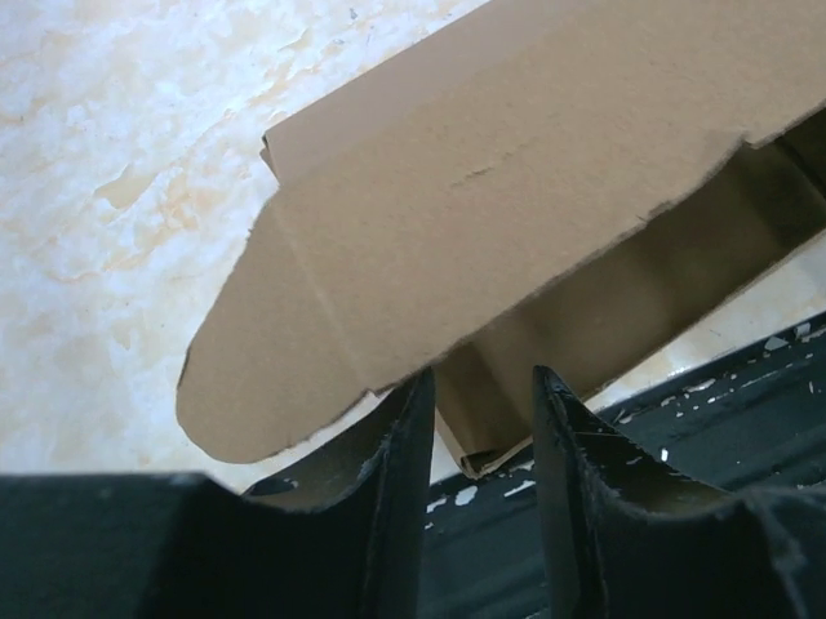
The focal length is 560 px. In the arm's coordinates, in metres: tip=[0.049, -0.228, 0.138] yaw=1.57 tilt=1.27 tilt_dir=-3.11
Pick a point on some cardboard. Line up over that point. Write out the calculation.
Cardboard: pixel (497, 155)
Going straight down, the gripper lands at: (481, 381)
Gap right in the picture ≈ 0.008 m
Gap up in the picture ≈ 0.028 m
Picture right, in the arm's axes = (cos(yaw), sin(yaw)) = (cos(1.57), sin(1.57)) = (0.001, 1.000)
Picture up, in the arm's axes = (-sin(yaw), cos(yaw)) = (-1.000, 0.001)
Move = gap right × picture right + gap up × picture up = 0.008 × (0.001, 1.000) + 0.028 × (-1.000, 0.001) = (-0.028, 0.008) m
New position = tip + move = (0.049, -0.228) + (-0.028, 0.008) = (0.021, -0.220) m
Distance to move = √((-0.028)² + 0.008²) = 0.029 m
Already lined up (within 0.02 m)? 0.029 ≥ 0.02, so no
